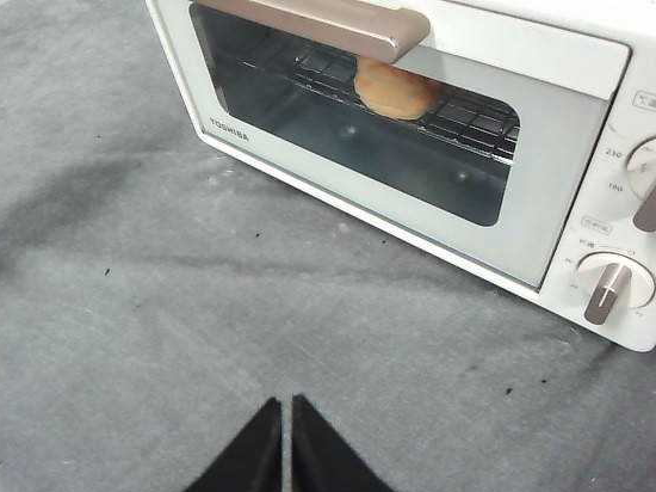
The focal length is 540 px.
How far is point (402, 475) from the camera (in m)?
0.313
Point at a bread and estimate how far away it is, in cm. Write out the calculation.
Position in the image: (402, 98)
Opposite edges: (354, 79), (432, 106)
Size in pixels = sqrt((432 - 354)**2 + (106 - 79)**2) = 83 px
Physical size ~ 5.1 cm
Distance = focal length * physical size / size in pixels = 540 * 5.1 / 83 = 33.2 cm
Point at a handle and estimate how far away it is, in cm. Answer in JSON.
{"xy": [363, 29], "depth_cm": 22.9}
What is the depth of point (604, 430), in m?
0.308
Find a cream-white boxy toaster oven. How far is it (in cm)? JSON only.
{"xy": [511, 166], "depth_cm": 27.2}
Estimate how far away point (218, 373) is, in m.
0.370
